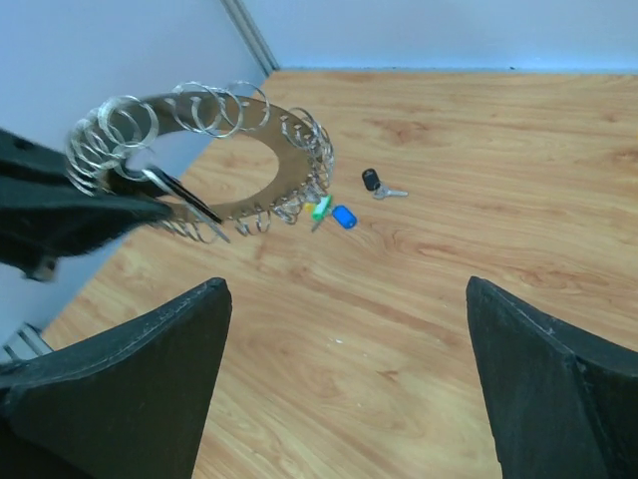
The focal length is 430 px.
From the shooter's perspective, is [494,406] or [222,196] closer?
[494,406]

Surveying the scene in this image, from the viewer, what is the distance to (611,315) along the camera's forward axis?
15.15 inches

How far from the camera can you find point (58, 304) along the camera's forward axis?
819 mm

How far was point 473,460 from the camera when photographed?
14.49 inches

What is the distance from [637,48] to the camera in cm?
54.0

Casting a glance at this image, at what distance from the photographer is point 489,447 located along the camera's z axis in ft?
1.208

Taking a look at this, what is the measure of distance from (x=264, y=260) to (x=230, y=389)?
186mm

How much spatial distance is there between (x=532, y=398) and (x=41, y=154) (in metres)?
0.265

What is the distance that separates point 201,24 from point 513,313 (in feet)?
3.113

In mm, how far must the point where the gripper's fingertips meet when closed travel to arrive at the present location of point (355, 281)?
392

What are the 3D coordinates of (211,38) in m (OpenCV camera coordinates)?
(-0.223, -0.422, 0.908)

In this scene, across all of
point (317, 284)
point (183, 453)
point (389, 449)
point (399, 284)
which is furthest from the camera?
point (317, 284)

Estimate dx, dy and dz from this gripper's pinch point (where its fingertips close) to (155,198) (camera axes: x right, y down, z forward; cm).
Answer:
(-9.9, -4.1, 10.5)

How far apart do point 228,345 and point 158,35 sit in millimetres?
615

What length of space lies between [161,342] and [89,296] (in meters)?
0.756

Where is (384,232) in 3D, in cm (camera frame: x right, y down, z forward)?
(8.8, -1.0, 56.5)

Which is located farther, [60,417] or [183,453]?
[183,453]

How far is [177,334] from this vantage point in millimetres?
108

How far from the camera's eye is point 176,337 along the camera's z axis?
10.7 centimetres

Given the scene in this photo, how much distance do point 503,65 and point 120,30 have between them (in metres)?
0.667

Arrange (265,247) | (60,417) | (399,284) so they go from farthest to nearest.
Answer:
(265,247)
(399,284)
(60,417)

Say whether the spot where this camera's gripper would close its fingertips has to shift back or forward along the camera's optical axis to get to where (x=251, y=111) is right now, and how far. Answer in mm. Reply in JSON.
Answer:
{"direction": "forward", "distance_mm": 52}

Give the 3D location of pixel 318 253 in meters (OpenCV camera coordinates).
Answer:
(0.001, 0.020, 0.593)

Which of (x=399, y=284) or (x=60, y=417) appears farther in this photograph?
(x=399, y=284)

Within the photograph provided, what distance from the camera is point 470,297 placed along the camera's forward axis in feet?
0.454

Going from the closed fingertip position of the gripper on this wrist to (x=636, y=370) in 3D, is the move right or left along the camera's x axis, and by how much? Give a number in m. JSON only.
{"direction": "right", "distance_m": 0.046}

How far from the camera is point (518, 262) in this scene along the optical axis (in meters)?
0.458
